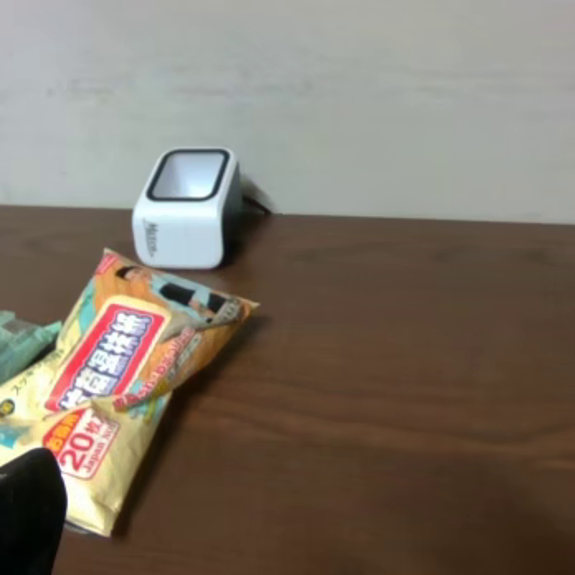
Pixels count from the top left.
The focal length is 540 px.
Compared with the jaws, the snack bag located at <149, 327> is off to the left.
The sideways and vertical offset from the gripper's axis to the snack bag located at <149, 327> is 11.4 cm to the left and 9.0 cm down.
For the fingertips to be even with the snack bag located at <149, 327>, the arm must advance 23.0 cm.
